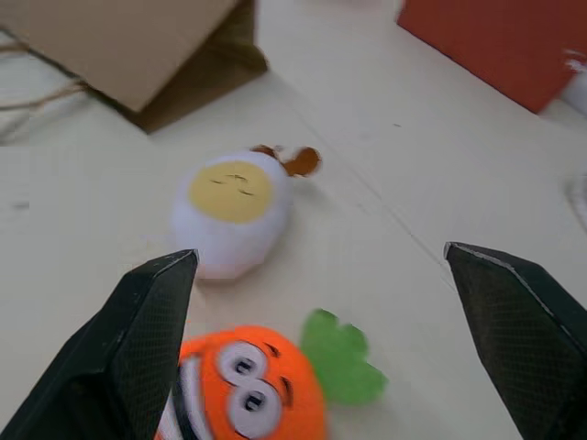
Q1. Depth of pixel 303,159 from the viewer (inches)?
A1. 10.1 in

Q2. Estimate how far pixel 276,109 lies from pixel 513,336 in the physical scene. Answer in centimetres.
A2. 28.9 cm

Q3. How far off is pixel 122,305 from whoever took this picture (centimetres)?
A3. 6.7 cm

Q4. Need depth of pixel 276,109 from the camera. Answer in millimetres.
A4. 327 mm

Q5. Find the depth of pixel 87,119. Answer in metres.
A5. 0.265 m

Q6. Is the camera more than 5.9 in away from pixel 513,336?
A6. No

